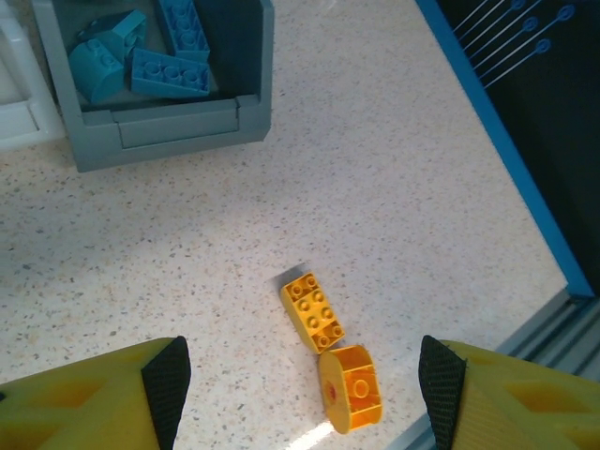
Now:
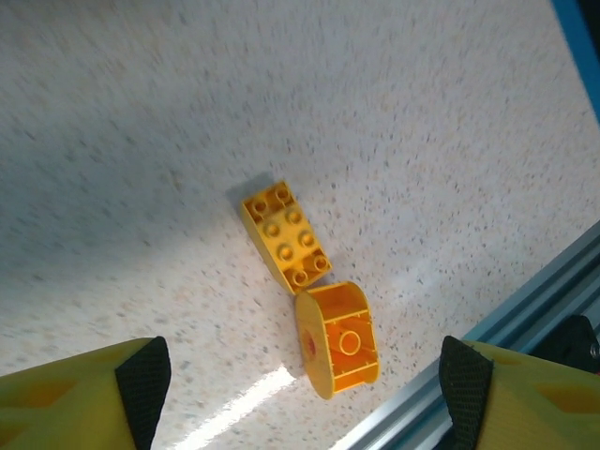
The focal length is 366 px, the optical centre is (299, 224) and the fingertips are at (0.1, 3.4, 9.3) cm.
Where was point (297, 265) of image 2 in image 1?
[320, 333]
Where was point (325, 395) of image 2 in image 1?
[343, 430]
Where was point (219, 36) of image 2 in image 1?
[266, 174]
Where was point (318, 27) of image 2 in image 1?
[330, 165]
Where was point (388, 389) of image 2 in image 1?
[388, 435]
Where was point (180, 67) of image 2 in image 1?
[242, 195]
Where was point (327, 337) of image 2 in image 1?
[345, 383]
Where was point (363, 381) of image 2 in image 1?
[370, 422]
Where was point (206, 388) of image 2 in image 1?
[255, 426]
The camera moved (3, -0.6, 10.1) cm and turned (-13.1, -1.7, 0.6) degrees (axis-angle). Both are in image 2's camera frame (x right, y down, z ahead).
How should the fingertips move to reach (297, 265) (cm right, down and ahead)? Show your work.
Match in image 1: (320, 333)
Lens distortion: small
With the camera's turn undone = (320, 333) rotated by (13.1, 1.7, -0.6) degrees = (331, 246)
Disparity in x = 331 − 297 = 34 px
Pixels from centre = 331 − 299 = 32 px
Depth = (focal length × move right − pixels from centre × move ahead) ÷ disparity = (366 × 3 − 32 × 10.1) ÷ 34 = (1098 − 323.2) ÷ 34 = 774.8 ÷ 34 = 22.8 cm
Right of the camera = (x − centre x) × depth ÷ focal length = (297 − 299) × 22.8 ÷ 366 = -0.1 cm
Down from the camera = (y − centre y) × depth ÷ focal length = (265 − 224) × 22.8 ÷ 366 = 2.6 cm
From the fingertips = (right, down, depth) − fingertips = (-0.1, 2.6, 22.8) − (0.1, 3.4, 9.3) = (-0.2, -0.8, 13.5) cm
Between the fingers? no
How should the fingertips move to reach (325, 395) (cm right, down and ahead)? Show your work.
Match in image 1: (343, 430)
Lens distortion: small
With the camera's turn undone = (343, 430) rotated by (13.1, 1.7, -0.6) degrees = (351, 331)
Disparity in y = 331 − 395 = -64 px
Pixels from centre = 331 − 224 = 107 px
Depth = (focal length × move down − pixels from centre × move ahead) ÷ disparity = (366 × (-0.6) − 107 × 10.1) ÷ (-64) = (-219.6 − 1080.7) ÷ (-64) = -1300.3 ÷ (-64) = 20.3 cm
Right of the camera = (x − centre x) × depth ÷ focal length = (325 − 299) × 20.3 ÷ 366 = 1.4 cm
Down from the camera = (y − centre y) × depth ÷ focal length = (395 − 224) × 20.3 ÷ 366 = 9.5 cm
From the fingertips = (right, down, depth) − fingertips = (1.4, 9.5, 20.3) − (0.1, 3.4, 9.3) = (1.3, 6.1, 11.0) cm
Between the fingers? no
